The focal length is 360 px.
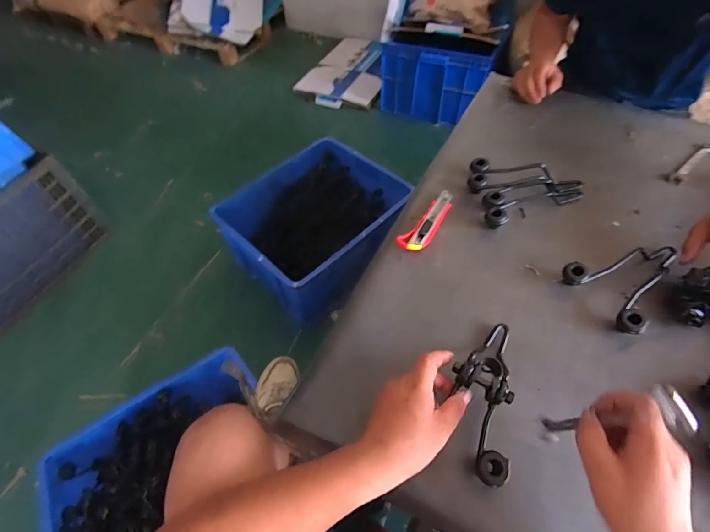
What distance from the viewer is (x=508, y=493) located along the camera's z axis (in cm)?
39.1

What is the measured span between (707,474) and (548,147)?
1.924 ft

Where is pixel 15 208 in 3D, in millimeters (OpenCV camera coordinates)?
(-1088, -184, 1153)

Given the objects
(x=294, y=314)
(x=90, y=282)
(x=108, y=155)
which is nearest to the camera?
(x=294, y=314)

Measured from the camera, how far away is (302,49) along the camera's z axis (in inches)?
99.40

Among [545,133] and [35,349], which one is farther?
[35,349]

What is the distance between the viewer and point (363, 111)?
2.097 metres

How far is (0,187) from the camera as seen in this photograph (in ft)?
3.656

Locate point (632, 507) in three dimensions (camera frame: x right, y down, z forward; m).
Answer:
(0.228, 0.199, 0.296)

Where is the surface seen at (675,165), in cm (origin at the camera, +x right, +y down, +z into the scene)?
(61.1, -19.1, 68.6)

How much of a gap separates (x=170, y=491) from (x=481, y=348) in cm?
39.8

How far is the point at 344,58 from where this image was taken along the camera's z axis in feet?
7.524

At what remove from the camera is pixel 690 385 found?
0.457 m

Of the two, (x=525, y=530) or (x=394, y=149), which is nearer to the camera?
(x=525, y=530)

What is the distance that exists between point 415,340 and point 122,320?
1.571 m

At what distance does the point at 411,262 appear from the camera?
1.865ft

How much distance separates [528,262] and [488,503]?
346 millimetres

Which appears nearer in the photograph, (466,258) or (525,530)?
(525,530)

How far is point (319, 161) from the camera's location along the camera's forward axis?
1.482 m

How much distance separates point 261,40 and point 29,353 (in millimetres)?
2230

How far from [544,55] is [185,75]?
81.91 inches

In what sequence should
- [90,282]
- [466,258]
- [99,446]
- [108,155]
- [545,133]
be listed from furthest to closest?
[108,155] → [90,282] → [99,446] → [545,133] → [466,258]

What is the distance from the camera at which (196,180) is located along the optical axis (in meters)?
1.910
